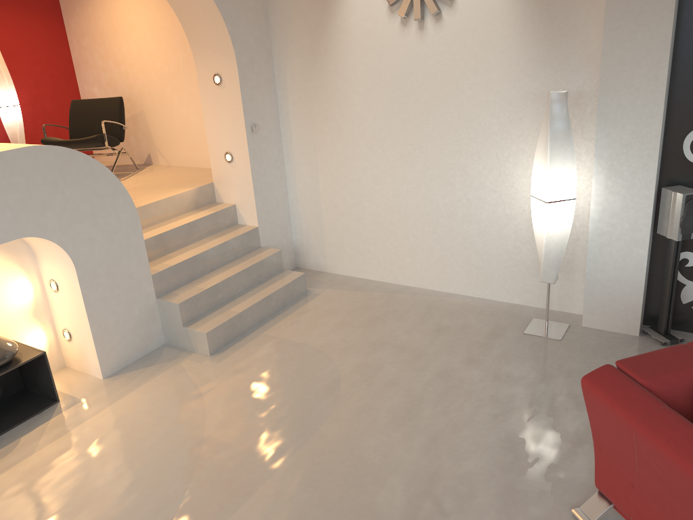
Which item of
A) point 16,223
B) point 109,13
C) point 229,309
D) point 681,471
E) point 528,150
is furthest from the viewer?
point 109,13

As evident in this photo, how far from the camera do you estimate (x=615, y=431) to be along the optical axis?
2.61m

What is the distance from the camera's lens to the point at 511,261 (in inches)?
196

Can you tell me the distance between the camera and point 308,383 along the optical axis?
4163 millimetres

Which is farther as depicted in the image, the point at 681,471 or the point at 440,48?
the point at 440,48

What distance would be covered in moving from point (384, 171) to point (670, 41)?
2392 millimetres

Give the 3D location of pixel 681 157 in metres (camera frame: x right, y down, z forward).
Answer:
(2.27, -0.70, 4.07)

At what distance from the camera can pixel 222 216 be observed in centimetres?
563

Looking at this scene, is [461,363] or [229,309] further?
[229,309]

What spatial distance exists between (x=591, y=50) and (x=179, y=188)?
369 centimetres

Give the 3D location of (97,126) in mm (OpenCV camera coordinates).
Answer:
(-2672, -1432, 6430)

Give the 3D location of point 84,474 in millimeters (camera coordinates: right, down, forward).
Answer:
(-1496, 1229, 3433)

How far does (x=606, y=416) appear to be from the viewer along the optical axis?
8.63 feet

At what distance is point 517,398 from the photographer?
3818mm

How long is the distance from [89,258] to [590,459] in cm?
343

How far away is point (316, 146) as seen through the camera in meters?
5.64

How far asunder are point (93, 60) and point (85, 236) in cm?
364

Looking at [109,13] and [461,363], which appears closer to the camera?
[461,363]

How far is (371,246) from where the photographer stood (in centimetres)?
569

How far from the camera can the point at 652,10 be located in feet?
12.2

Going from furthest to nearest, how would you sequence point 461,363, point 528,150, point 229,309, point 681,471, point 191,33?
1. point 191,33
2. point 229,309
3. point 528,150
4. point 461,363
5. point 681,471

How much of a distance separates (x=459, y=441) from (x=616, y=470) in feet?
3.15

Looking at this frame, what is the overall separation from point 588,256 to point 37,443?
395 centimetres
